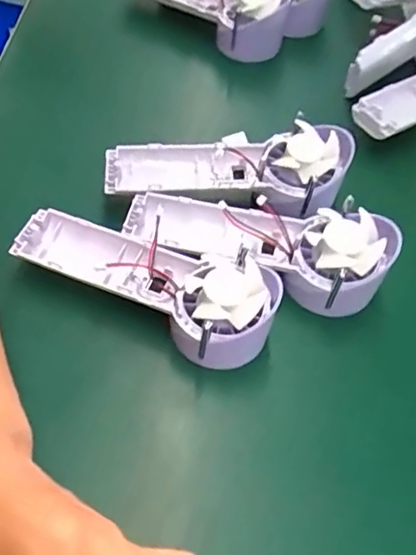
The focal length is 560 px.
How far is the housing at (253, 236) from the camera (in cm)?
37.3
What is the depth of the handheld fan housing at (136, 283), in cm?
35.7
